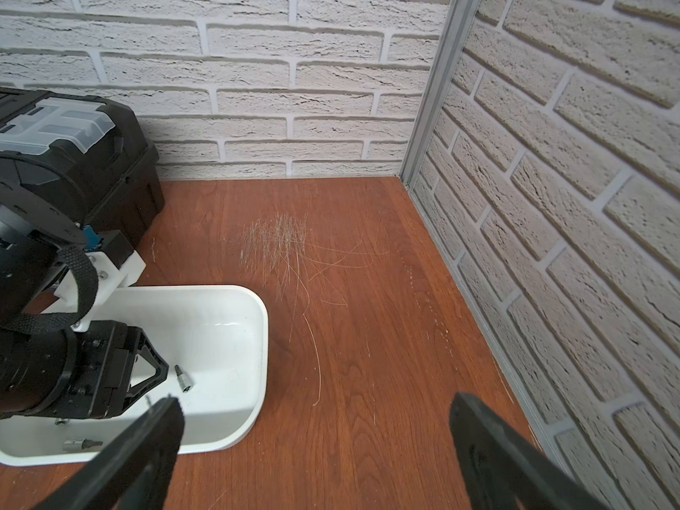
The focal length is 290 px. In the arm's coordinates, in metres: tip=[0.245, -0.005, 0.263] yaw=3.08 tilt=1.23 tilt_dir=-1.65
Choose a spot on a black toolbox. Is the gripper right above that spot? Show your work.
Black toolbox: pixel (67, 145)
Where the gripper would land: (298, 499)
Error right in the image ≈ -0.289 m
Error up in the image ≈ 0.276 m
Image right, in the arm's axes = (cos(yaw), sin(yaw)) = (cos(3.08), sin(3.08)) = (-0.998, 0.062)
Image up, in the arm's axes = (-sin(yaw), cos(yaw)) = (-0.062, -0.998)
Move = error right × image right + error up × image up = -0.289 × (-0.998, 0.062) + 0.276 × (-0.062, -0.998) = (0.271, -0.293) m
New position = tip + move = (0.245, -0.005) + (0.271, -0.293) = (0.516, -0.298) m
Distance to move = √(0.271² + (-0.293)²) = 0.399 m
Lined up (within 0.02 m)? 0.399 ≥ 0.02, so no
